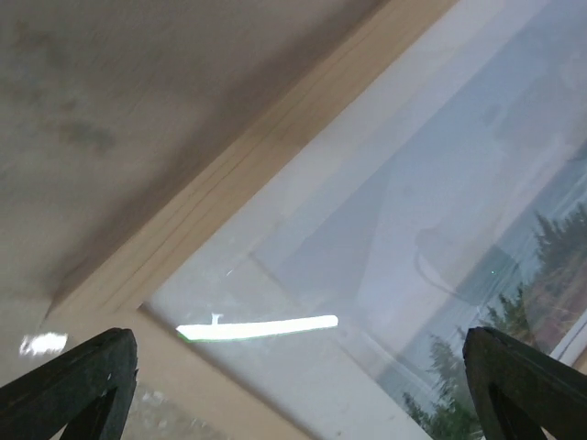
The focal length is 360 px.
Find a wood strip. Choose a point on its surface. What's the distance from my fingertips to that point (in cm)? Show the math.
Where the fingertips would meet: at (299, 347), depth ≈ 9.5 cm
Wood strip: at (129, 277), depth ≈ 14.5 cm
Forward = object depth − fingertip depth = 14.5 − 9.5 = 5.0 cm
Right of the fingertips ≈ -6.8 cm
Down from the fingertips ≈ -1.1 cm
Total distance = √(forward² + right² + down²) = √(5.0² + (-6.8)² + (-1.1)²) = 8.5 cm
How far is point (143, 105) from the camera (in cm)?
13.4
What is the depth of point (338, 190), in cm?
17.3
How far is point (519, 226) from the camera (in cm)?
23.3
